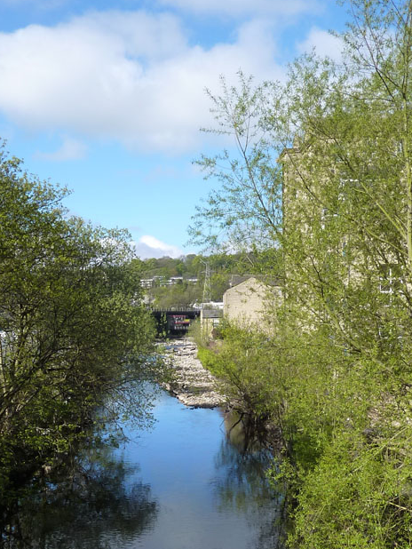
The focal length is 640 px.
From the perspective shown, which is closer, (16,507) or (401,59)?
(401,59)

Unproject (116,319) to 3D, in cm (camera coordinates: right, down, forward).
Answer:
(-324, 164, 2310)

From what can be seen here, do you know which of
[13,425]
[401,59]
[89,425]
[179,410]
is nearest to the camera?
[401,59]

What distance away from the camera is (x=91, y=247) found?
28.4m

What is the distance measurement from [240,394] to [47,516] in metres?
13.8

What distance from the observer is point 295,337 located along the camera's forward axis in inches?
590

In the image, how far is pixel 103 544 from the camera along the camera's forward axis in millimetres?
17652

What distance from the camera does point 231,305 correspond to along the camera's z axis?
56542 millimetres

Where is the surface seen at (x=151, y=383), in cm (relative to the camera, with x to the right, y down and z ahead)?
(-242, 483, 2804)

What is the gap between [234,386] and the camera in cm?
3096

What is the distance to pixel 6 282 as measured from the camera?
16.4 metres

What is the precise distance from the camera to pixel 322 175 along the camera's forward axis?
14375 millimetres

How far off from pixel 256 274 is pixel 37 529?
34.8 ft

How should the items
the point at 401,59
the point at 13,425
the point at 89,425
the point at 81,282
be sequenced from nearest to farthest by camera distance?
1. the point at 401,59
2. the point at 13,425
3. the point at 81,282
4. the point at 89,425

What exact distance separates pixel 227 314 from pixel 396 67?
42845mm

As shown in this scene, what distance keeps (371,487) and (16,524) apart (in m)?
12.3

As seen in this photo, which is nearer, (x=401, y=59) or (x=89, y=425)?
(x=401, y=59)

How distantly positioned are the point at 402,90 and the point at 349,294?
13.0 ft

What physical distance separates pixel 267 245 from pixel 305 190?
1.59 m

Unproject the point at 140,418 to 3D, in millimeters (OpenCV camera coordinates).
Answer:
(-2845, 6296, 27448)

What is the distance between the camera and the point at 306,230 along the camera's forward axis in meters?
14.7

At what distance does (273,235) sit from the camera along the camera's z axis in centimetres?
1475

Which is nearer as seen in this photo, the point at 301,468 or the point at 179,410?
the point at 301,468
